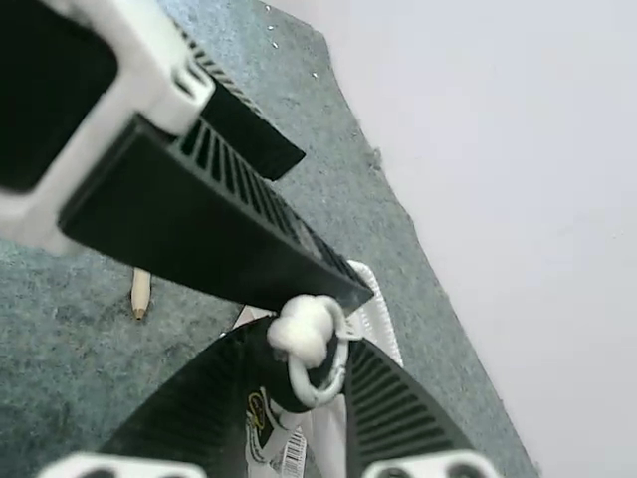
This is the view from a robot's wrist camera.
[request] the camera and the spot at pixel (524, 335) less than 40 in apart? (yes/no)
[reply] Yes
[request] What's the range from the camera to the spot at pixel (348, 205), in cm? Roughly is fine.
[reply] Approximately 50 cm.
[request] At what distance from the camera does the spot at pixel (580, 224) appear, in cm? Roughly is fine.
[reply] It's about 43 cm away.
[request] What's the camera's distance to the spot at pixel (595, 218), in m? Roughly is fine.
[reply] 0.42 m or so.
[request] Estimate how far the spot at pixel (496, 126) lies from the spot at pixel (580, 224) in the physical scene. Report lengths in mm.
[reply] Somewhere around 136 mm.
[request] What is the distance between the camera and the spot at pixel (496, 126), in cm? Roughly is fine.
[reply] Close to 49 cm.
